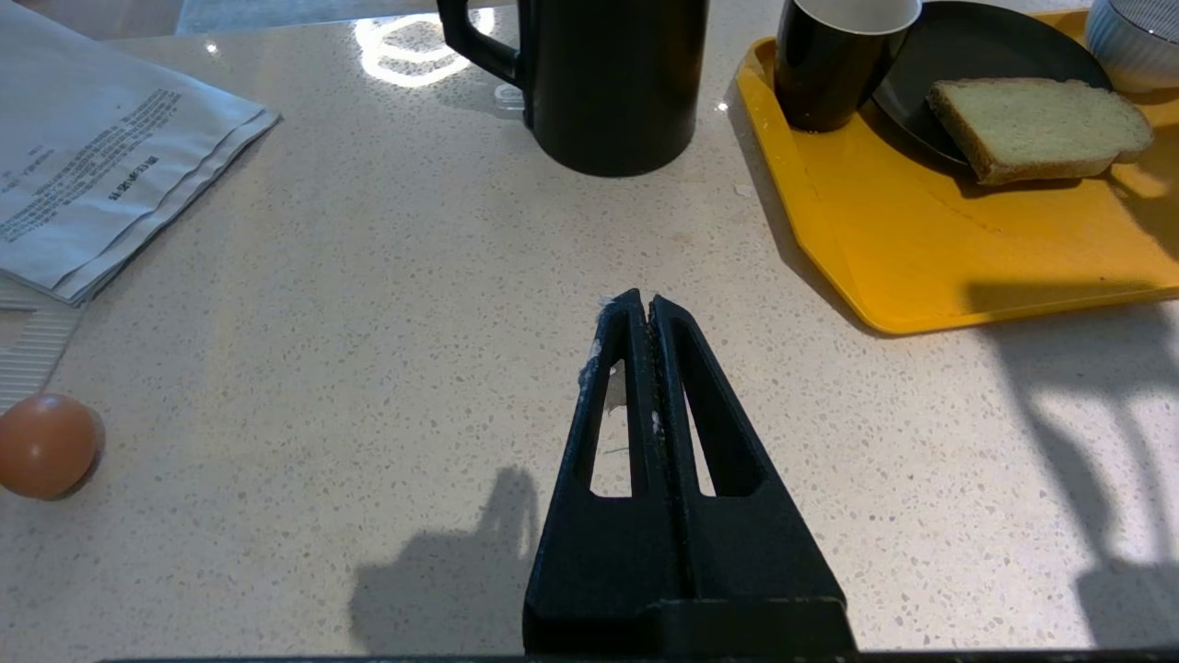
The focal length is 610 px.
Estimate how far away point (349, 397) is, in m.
0.370
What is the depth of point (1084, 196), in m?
0.455
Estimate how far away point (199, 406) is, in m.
0.369
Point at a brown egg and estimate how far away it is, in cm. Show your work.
Position in the image: (45, 445)
Edges: (52, 393), (52, 500)
Size in the image = 500 − 393 = 107 px
Real size ≈ 5.9 cm
Distance = focal length × real size ÷ size in the image = 610 × 5.9 ÷ 107 = 33.6 cm
